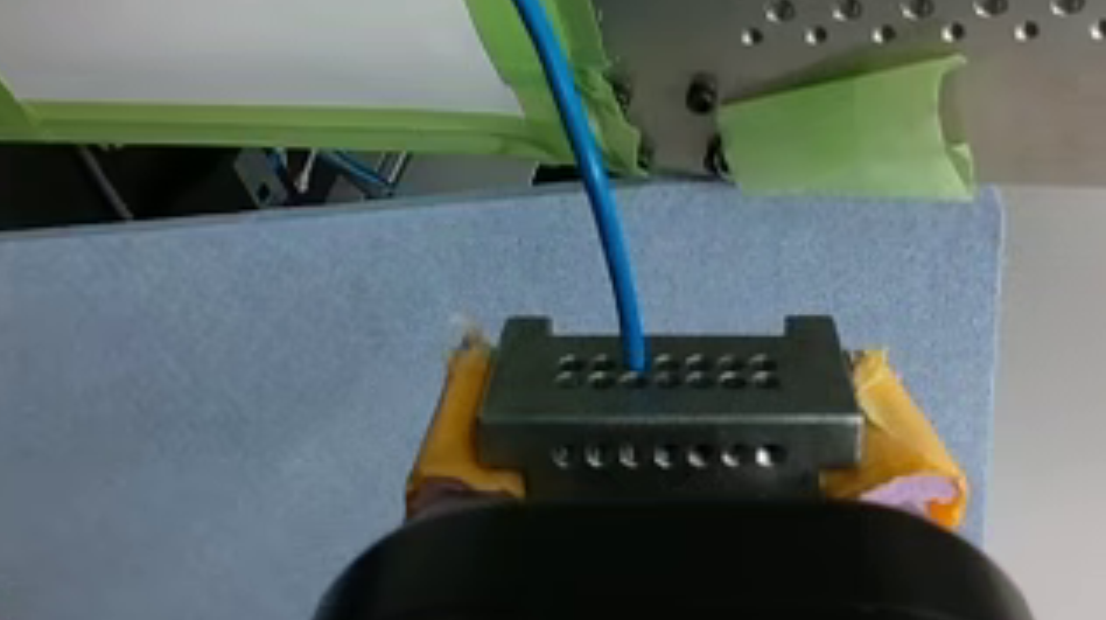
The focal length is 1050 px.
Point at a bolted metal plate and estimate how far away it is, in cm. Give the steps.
Pixel: (722, 425)
Opposite edges: (481, 408), (855, 408)
Apparent size = 855 - 481 = 374 px
Real size ≈ 3.9 cm
Depth = focal length · real size / apparent size = 1050 · 3.9 / 374 = 10.9 cm
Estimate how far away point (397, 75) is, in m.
0.390
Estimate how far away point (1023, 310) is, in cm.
66.5
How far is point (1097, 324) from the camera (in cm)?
65.7
